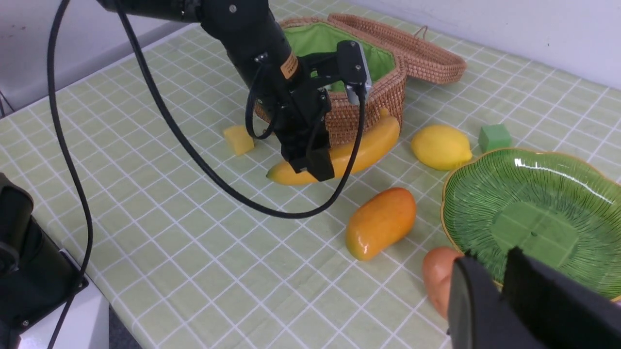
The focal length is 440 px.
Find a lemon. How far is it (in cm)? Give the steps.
Position in the image: (440, 144)
Edge pixels: (416, 155), (467, 138)
Size in pixels = sqrt((467 - 416)**2 + (155 - 138)**2) = 54 px
True size ~ 7.7 cm
Distance from the camera = focal length * true size / size in pixels = 440 * 7.7 / 54 = 62.7 cm
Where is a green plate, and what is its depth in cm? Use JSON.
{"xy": [529, 200], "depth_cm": 62.5}
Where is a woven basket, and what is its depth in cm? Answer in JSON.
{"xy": [436, 66], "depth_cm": 72.6}
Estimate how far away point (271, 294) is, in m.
0.554
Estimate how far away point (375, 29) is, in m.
0.912
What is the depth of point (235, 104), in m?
0.838
